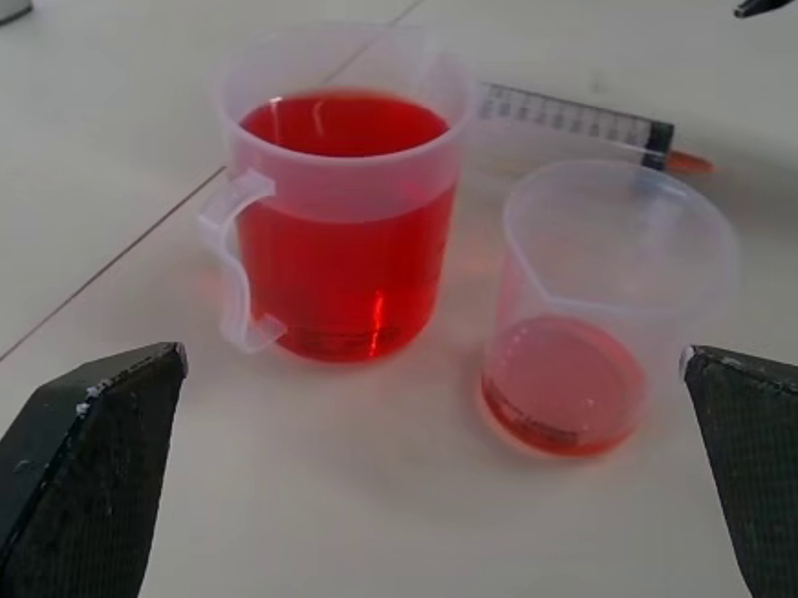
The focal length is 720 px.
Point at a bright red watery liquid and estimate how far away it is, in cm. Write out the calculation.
Location: (560, 384)
Endpoints: (487, 365), (638, 408)
Size in the image = sqrt((638 - 487)^2 + (408 - 365)^2) = 157 px
Actual size: about 5.5 cm
Depth = focal length * actual size / size in the image = 720 * 5.5 / 157 = 25.2 cm
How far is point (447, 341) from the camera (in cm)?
30.1
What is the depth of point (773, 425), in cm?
7.9
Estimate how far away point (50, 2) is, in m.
0.47
